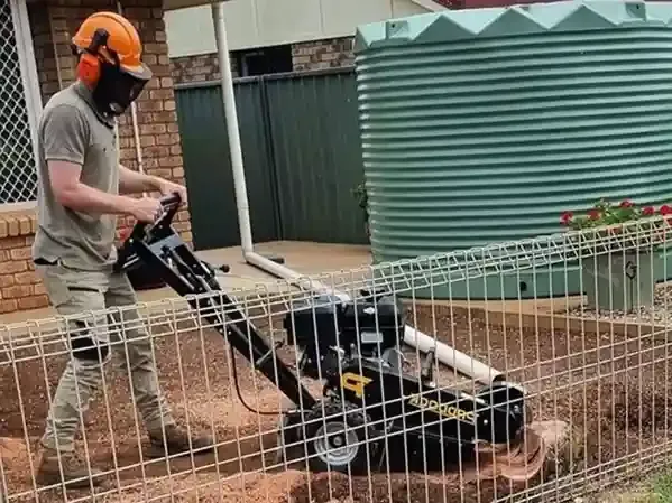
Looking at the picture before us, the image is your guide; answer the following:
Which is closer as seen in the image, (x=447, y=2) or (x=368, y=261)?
(x=368, y=261)

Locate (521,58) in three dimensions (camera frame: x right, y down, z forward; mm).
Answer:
(1171, -1221, 6149)

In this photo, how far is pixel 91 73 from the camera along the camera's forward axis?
12.1 ft

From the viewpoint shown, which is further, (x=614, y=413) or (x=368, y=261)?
(x=368, y=261)

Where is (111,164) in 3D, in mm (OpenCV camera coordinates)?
(-896, -350, 3882)

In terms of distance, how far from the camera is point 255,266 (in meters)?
8.26

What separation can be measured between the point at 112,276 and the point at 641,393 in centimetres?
221

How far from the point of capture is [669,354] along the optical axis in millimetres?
4161

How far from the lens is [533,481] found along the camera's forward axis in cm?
347

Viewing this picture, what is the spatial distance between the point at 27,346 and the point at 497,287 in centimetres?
394

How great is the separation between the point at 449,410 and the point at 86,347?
1256 millimetres

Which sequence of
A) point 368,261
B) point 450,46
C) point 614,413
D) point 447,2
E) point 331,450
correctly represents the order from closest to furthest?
1. point 331,450
2. point 614,413
3. point 450,46
4. point 368,261
5. point 447,2

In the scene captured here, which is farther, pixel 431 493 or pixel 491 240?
pixel 491 240

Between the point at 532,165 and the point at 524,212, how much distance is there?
306mm

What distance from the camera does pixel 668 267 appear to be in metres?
6.33

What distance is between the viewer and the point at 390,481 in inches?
134

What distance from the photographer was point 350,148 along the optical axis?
9.65 meters

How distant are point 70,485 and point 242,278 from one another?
365cm

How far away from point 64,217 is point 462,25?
3.32 m

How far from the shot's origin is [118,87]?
3.71 m

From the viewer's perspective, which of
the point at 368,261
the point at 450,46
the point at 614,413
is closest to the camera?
the point at 614,413

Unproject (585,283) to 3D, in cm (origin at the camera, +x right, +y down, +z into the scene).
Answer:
(139, 18, 544)

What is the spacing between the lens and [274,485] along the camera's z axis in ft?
10.9
